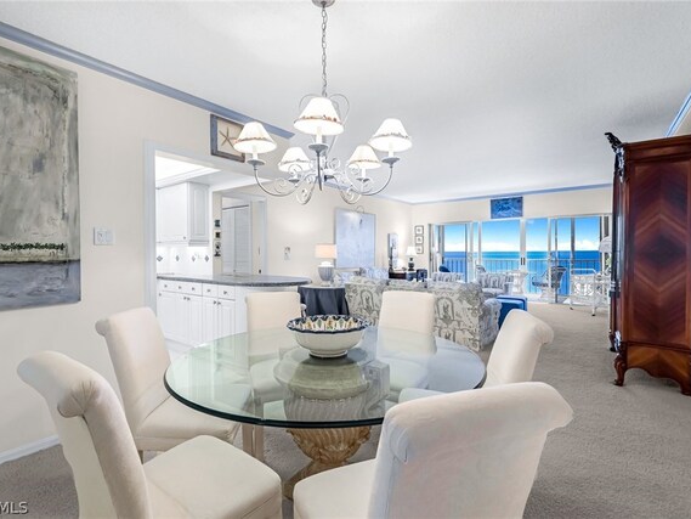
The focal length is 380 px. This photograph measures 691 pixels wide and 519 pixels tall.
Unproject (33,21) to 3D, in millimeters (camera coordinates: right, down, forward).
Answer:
(-1747, -1332, 2045)

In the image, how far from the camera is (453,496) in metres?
0.77

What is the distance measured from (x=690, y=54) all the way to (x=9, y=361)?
470 centimetres

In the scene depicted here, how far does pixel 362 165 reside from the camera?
280 cm

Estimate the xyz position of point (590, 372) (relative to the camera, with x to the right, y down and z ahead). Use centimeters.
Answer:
(235, 108, 373)

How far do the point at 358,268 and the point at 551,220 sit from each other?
4.53 meters

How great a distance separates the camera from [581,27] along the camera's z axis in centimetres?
226

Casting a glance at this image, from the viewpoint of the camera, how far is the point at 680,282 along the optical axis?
3110mm

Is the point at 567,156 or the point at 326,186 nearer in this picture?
the point at 567,156

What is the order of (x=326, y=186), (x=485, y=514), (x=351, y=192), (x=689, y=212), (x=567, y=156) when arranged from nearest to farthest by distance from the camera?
(x=485, y=514)
(x=689, y=212)
(x=351, y=192)
(x=567, y=156)
(x=326, y=186)

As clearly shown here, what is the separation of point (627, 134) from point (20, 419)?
19.8ft

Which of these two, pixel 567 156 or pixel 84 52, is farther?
pixel 567 156

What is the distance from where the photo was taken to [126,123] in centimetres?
265

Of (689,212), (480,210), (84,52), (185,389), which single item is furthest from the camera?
(480,210)

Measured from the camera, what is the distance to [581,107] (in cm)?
354

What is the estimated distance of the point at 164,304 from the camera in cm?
472

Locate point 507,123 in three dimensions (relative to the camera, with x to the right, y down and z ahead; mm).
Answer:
(1631, -1378, 3903)

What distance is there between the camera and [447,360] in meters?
1.87

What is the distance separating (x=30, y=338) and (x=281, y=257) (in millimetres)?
4022

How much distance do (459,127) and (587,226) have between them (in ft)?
19.6

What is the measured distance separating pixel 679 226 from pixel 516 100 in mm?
1629

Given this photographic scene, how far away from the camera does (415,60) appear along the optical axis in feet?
8.35
